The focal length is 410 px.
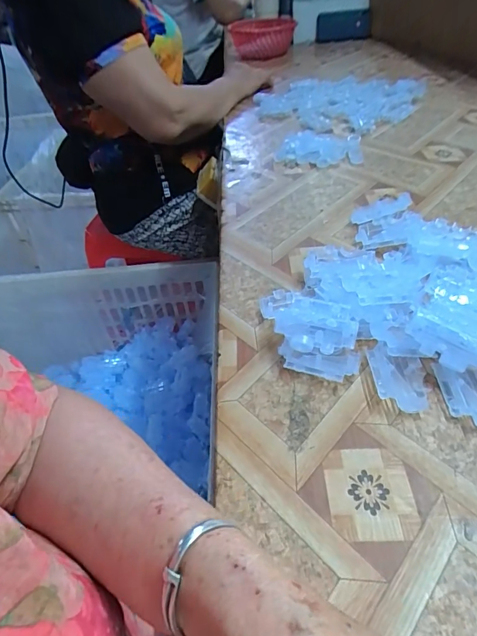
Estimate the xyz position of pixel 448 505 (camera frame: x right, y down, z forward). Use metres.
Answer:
(0.140, 0.125, 0.272)

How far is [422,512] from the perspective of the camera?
27.0cm

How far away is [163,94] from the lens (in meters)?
0.688

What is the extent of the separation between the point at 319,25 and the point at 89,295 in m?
0.908

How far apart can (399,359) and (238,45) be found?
99.2 centimetres

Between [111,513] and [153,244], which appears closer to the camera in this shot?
[111,513]

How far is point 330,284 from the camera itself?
1.267 feet

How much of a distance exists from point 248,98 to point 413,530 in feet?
2.690

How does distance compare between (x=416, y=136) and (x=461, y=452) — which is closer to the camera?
(x=461, y=452)

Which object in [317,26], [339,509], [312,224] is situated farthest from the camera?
[317,26]

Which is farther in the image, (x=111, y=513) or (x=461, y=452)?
(x=461, y=452)

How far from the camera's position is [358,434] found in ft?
1.032

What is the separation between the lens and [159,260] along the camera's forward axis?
99.8 cm

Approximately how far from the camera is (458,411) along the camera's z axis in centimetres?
31.6

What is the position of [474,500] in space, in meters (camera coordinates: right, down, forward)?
(0.158, 0.122, 0.272)

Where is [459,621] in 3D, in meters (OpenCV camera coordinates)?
(0.123, 0.169, 0.227)

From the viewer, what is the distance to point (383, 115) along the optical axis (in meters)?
0.711

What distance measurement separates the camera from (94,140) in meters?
0.829

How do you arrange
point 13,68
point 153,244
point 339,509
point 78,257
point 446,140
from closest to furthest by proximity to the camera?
point 339,509 < point 446,140 < point 153,244 < point 78,257 < point 13,68

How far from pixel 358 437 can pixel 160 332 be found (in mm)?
791

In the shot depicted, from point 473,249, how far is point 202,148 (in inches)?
22.46

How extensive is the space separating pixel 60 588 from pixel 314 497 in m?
0.163

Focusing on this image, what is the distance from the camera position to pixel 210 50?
51.58 inches
